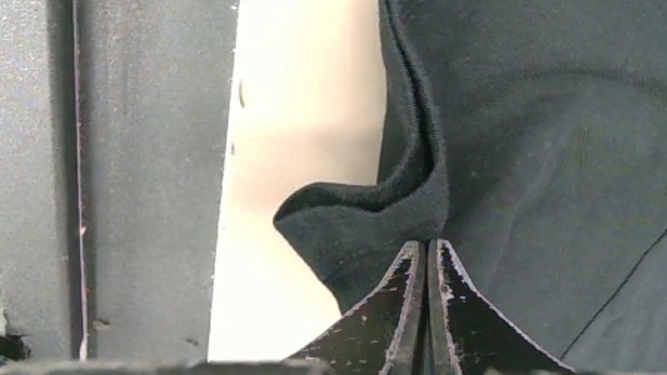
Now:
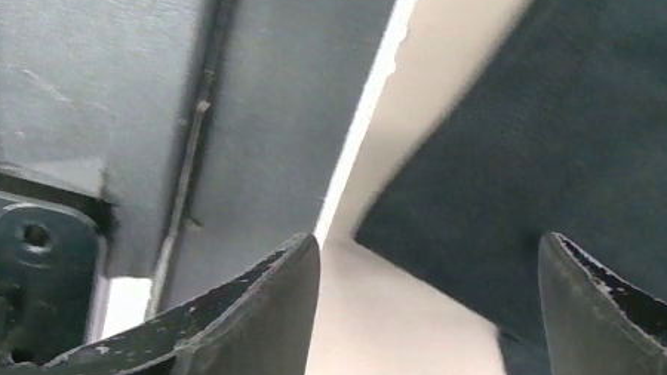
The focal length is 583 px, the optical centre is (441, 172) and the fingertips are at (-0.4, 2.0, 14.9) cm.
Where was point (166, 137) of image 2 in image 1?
[55, 272]
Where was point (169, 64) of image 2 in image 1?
[39, 216]
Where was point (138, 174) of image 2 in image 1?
[37, 306]
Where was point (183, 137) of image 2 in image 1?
[69, 267]
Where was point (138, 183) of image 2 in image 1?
[39, 313]
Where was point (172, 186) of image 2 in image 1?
[71, 305]
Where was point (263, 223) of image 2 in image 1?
[163, 308]
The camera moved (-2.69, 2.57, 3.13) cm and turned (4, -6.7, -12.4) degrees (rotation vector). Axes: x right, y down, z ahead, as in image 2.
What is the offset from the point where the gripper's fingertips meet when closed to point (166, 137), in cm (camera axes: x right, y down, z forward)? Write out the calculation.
In image 1: (55, 272)
Lens distortion: small
Without the rotation = (55, 272) rotated by (-4, 6.7, 12.4) degrees = (127, 232)
Disparity in y = 232 - 137 = 95 px
Pixels from centre = 232 - 172 = 60 px
Depth = (focal length × move down - pixels from centre × move ahead) / disparity = (583 × 2.57 - 60 × 3.13) / 95 = (1498.31 - 187.8) / 95 = 1310.51 / 95 = 13.8 cm
Right of the camera = (x - centre x) × depth / focal length = (166 - 441) × 13.8 / 583 = -6.5 cm
Down from the camera = (y - centre y) × depth / focal length = (137 - 172) × 13.8 / 583 = -0.8 cm
Offset = (right, down, depth) - fingertips = (-6.5, -0.8, 13.8) - (-0.4, 2.0, 14.9) = (-6.1, -2.8, -1.1) cm
Would the fingertips close on that exact spot? no
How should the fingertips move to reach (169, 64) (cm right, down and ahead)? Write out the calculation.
In image 1: (39, 216)
Lens distortion: small
Without the rotation = (39, 216) rotated by (-4, 6.7, 12.4) degrees = (127, 178)
Disparity in y = 178 - 64 = 114 px
Pixels from centre = 178 - 172 = 6 px
Depth = (focal length × move down - pixels from centre × move ahead) / disparity = (583 × 2.57 - 6 × 3.13) / 114 = (1498.31 - 18.78) / 114 = 1479.53 / 114 = 13.0 cm
Right of the camera = (x - centre x) × depth / focal length = (169 - 441) × 13.0 / 583 = -6.1 cm
Down from the camera = (y - centre y) × depth / focal length = (64 - 172) × 13.0 / 583 = -2.4 cm
Offset = (right, down, depth) - fingertips = (-6.1, -2.4, 13.0) - (-0.4, 2.0, 14.9) = (-5.7, -4.4, -1.9) cm
Would the fingertips close on that exact spot? no
